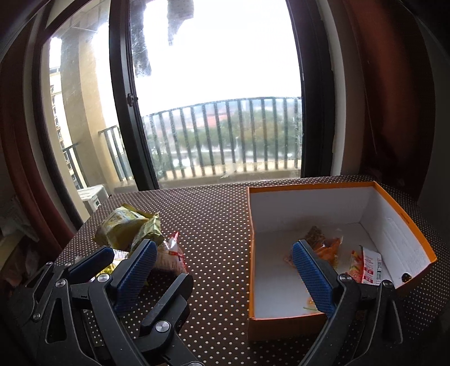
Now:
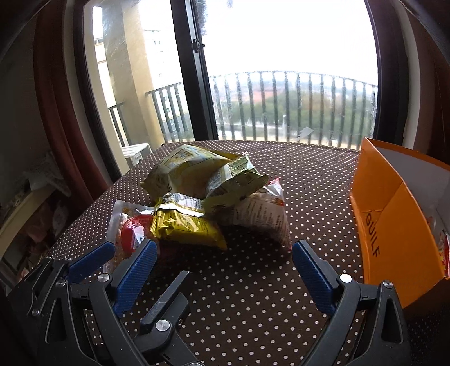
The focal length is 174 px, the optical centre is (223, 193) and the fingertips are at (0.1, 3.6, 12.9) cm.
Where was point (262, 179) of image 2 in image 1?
[161, 237]
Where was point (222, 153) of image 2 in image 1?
[143, 212]
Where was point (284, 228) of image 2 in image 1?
[178, 270]
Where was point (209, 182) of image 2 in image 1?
[134, 238]
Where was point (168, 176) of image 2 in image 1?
[106, 236]
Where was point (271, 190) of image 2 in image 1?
[168, 244]
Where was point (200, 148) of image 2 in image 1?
[128, 209]
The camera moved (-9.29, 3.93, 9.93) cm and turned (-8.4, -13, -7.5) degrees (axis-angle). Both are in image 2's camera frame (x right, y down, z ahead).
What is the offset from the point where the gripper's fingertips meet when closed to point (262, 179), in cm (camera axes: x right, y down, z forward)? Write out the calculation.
Same point in image 1: (161, 237)
Lens distortion: too large to triangulate
Depth ≈ 20.2 cm
Right of the camera ≈ 4.7 cm
Down from the camera ≈ -1.6 cm
From the fingertips = (right, down, depth) - fingertips = (4.7, -1.6, 20.2) - (0.1, 3.6, 12.9) = (4.6, -5.2, 7.3) cm
Is that point where the fingertips would close? no
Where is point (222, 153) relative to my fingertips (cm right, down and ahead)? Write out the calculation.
Same point in image 1: (143, 212)
Lens distortion: too large to triangulate
Depth ≈ 29.5 cm
Right of the camera = (x - centre x) * depth / focal length = (222 - 223) * 29.5 / 174 = -0.2 cm
Down from the camera = (y - centre y) * depth / focal length = (153 - 193) * 29.5 / 174 = -6.8 cm
From the fingertips = (right, down, depth) - fingertips = (-0.2, -6.8, 29.5) - (0.1, 3.6, 12.9) = (-0.3, -10.4, 16.6) cm
Is that point where the fingertips would close? no
